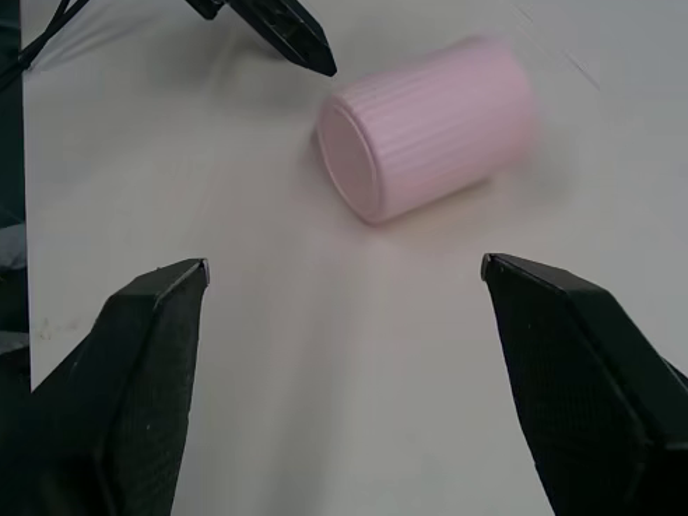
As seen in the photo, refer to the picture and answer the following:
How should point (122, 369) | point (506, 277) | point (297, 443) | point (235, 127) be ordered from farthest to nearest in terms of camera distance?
point (235, 127) → point (297, 443) → point (506, 277) → point (122, 369)

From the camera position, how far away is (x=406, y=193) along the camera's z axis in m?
0.262

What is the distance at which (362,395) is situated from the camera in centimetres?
25.2

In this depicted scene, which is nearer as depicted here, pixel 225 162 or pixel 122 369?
pixel 122 369

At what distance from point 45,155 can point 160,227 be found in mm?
96

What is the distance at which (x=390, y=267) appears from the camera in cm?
28.8

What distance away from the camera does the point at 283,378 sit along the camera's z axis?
25.7cm

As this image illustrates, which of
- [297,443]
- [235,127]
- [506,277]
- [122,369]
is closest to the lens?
[122,369]

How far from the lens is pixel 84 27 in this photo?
14.97 inches

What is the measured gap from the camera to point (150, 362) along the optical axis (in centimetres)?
6.8

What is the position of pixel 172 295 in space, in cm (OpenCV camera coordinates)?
(-2.5, 0.5, 7.9)

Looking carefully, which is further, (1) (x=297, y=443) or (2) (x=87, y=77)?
(2) (x=87, y=77)

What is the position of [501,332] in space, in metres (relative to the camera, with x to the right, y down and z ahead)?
(0.027, 0.013, 0.098)

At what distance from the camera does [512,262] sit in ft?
0.311

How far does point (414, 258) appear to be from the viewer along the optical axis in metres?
0.290

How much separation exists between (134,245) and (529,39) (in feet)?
0.973

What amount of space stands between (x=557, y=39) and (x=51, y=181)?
1.132 ft

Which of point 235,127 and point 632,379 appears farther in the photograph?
point 235,127

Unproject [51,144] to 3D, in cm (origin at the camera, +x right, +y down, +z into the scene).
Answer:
(-17.8, -6.9, 32.5)

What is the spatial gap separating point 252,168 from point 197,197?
36 millimetres

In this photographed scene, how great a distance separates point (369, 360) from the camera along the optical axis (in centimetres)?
26.3

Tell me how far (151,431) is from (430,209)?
248 mm
